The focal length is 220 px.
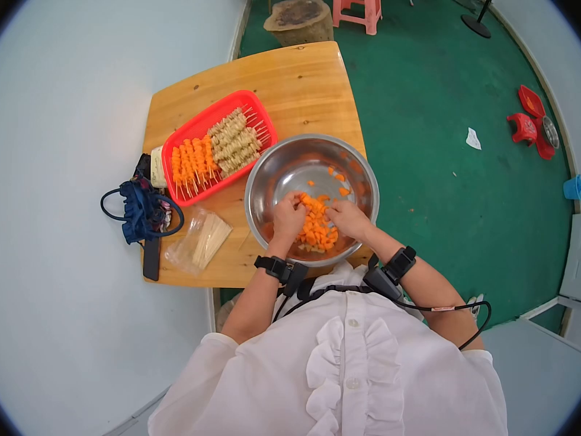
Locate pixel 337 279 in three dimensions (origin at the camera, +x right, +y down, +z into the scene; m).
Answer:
(0.087, 0.112, 0.391)

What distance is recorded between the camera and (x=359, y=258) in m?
0.528

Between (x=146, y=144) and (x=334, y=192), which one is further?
(x=146, y=144)

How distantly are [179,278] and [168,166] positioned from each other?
13.36 inches

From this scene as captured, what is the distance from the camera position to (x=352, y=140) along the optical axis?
1.792 feet

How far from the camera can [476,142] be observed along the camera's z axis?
3.531ft

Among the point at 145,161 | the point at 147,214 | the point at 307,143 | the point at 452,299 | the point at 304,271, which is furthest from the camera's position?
the point at 145,161

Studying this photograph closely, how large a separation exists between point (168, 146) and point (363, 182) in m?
0.533

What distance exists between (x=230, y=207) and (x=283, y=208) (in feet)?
0.717

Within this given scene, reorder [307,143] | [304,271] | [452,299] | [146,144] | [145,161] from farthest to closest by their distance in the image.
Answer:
[146,144] → [145,161] → [307,143] → [304,271] → [452,299]

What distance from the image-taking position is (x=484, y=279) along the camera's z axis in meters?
1.043

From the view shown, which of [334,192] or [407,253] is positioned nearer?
[407,253]

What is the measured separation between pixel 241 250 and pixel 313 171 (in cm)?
27.7

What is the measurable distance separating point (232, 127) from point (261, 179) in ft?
0.612

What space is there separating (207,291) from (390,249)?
108.3cm

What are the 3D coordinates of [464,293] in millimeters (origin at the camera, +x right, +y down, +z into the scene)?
(1156, 496, 1079)

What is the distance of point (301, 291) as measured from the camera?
1.345 feet

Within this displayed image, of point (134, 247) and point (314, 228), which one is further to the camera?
point (134, 247)

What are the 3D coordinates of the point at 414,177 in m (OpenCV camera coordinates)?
(0.738, -0.241, 1.176)

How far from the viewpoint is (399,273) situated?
0.334 meters

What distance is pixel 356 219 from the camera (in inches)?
14.63

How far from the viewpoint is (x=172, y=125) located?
663 millimetres

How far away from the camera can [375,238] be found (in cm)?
35.3
